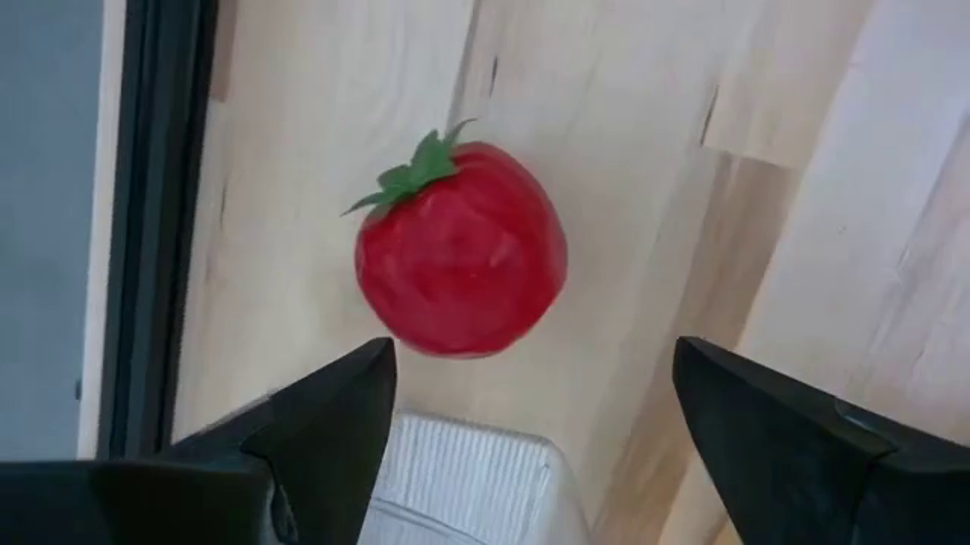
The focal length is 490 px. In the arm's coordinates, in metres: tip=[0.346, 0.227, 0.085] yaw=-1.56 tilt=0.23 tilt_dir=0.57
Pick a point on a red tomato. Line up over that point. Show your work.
Red tomato: at (458, 250)
Where the gripper would land: (540, 322)
Error right in the picture ≈ -0.022 m
Error up in the picture ≈ 0.023 m
Picture right, in the arm's axes = (cos(yaw), sin(yaw)) = (cos(-1.56), sin(-1.56)) = (0.011, -1.000)
Picture up, in the arm's axes = (-sin(yaw), cos(yaw)) = (1.000, 0.011)
Move = error right × picture right + error up × picture up = -0.022 × (0.011, -1.000) + 0.023 × (1.000, 0.011) = (0.023, 0.022) m
Goal = tip + move = (0.346, 0.227) + (0.023, 0.022) = (0.369, 0.249) m
Length of the move = √(0.023² + 0.022²) = 0.032 m
Lined up before moving (within 0.02 m)? 0.032 ≥ 0.02, so no
